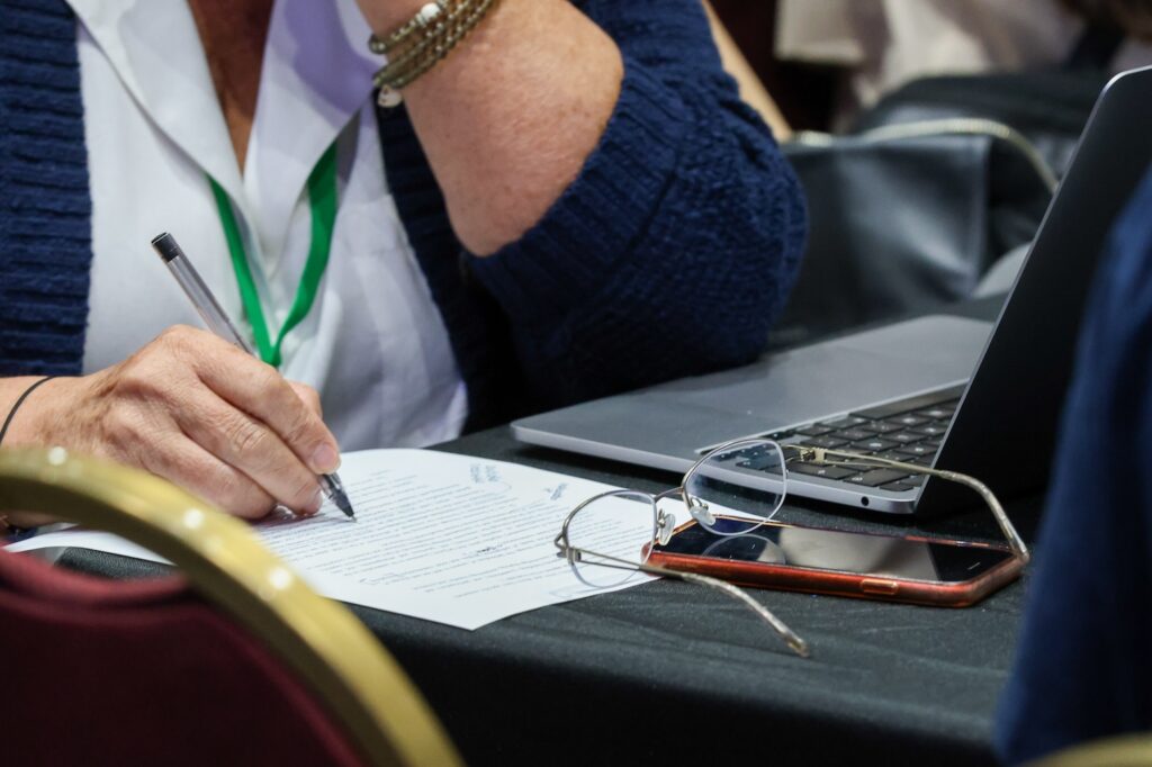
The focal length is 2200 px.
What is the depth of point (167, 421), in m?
0.899
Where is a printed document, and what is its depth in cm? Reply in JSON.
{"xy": [423, 537], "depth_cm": 86.1}
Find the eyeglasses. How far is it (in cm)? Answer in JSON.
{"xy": [712, 494], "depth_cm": 88.6}
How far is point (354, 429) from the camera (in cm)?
117.5
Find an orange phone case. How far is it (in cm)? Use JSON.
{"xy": [853, 578], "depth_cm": 78.5}
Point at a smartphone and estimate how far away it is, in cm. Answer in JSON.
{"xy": [843, 562], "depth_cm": 80.1}
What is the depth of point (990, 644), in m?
0.736
